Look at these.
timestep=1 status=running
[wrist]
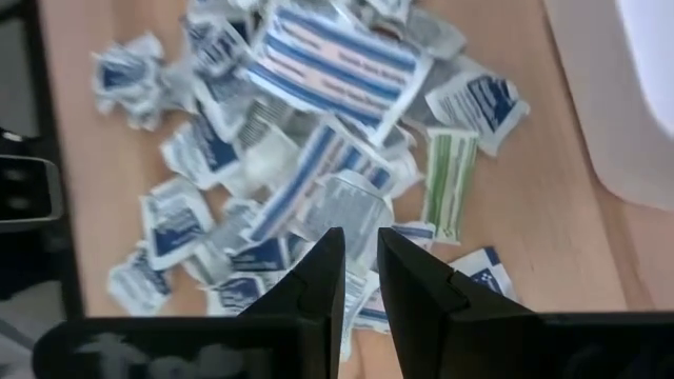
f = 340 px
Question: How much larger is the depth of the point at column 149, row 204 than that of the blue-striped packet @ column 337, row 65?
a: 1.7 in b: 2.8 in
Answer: a

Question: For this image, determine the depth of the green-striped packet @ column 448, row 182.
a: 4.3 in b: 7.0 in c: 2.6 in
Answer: b

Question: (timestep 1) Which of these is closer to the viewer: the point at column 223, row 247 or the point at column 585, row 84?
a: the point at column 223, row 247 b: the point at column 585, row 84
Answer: b

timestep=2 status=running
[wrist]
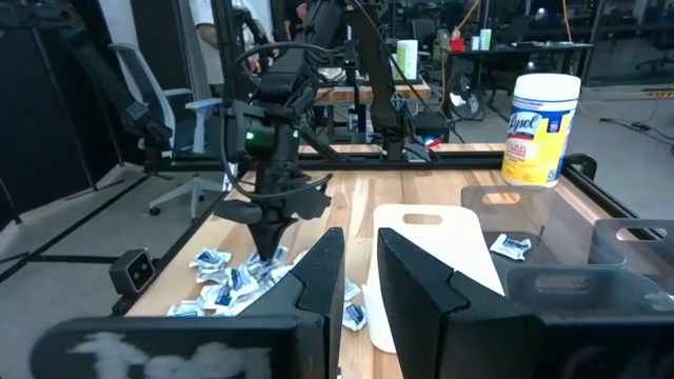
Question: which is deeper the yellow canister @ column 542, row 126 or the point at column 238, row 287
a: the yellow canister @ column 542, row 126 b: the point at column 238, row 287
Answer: a

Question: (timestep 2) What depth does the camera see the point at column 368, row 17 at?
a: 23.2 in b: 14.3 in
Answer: a

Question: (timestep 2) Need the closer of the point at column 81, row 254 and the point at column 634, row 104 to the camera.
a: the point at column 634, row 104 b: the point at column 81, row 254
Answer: b

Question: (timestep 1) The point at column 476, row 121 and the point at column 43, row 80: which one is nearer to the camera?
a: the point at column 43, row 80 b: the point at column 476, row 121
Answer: b

